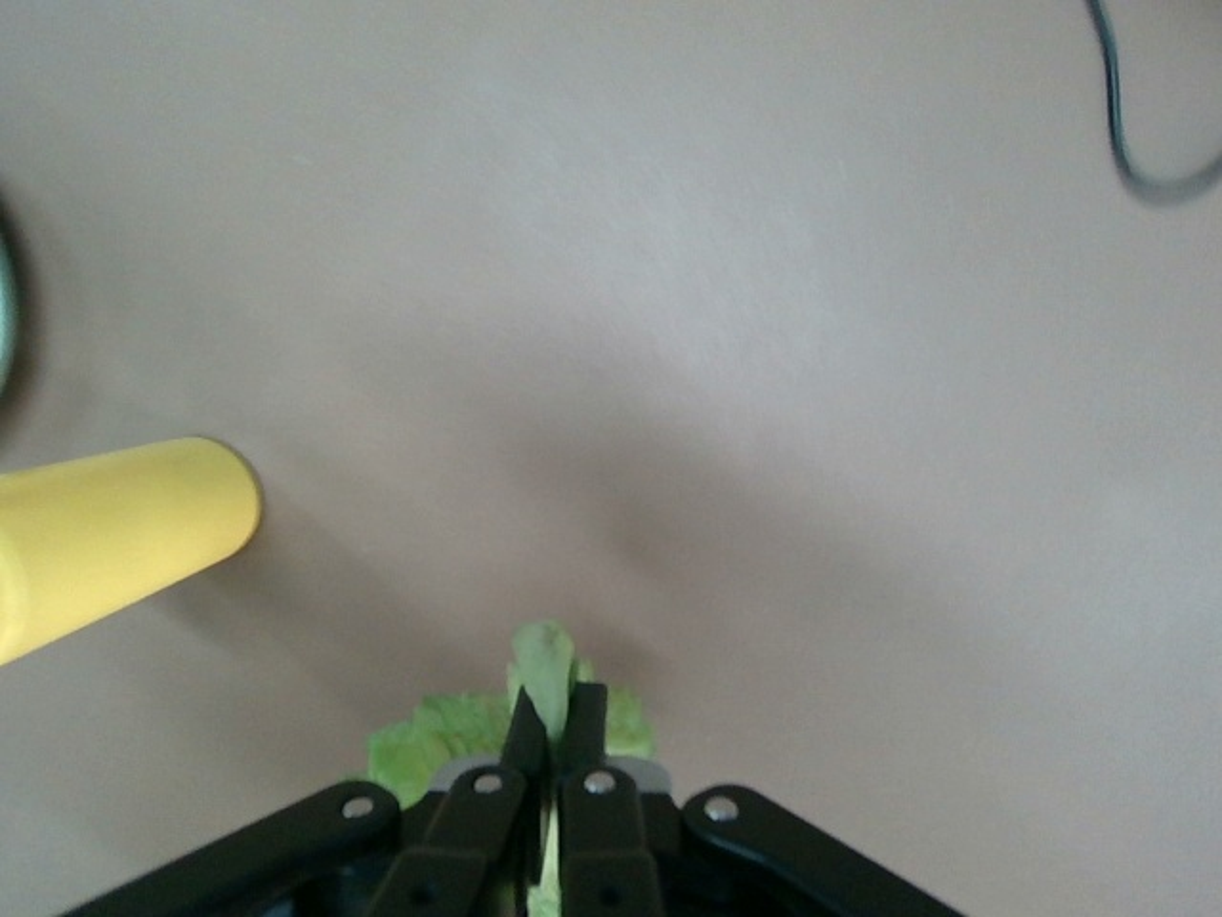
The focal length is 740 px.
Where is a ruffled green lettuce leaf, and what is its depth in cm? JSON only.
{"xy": [545, 660], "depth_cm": 15.7}
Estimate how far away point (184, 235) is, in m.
0.349
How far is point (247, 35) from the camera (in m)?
0.334
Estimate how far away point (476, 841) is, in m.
0.102
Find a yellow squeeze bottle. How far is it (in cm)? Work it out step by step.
Pixel: (113, 533)
Opposite edges: (76, 461), (141, 598)
Size in pixels = √((141 - 76)² + (598 - 461)²) = 152 px
Actual size ≈ 5.9 cm
Depth = focal length · actual size / size in pixels = 740 · 5.9 / 152 = 28.7 cm
